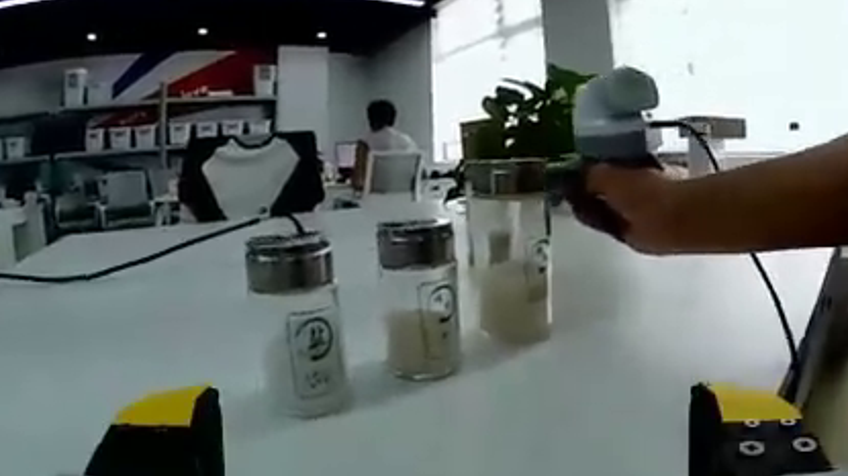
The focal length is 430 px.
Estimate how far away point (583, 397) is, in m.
0.202
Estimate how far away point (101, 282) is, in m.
0.395
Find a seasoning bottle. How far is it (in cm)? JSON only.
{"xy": [415, 248], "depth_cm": 22.6}
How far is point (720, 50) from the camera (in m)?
2.003
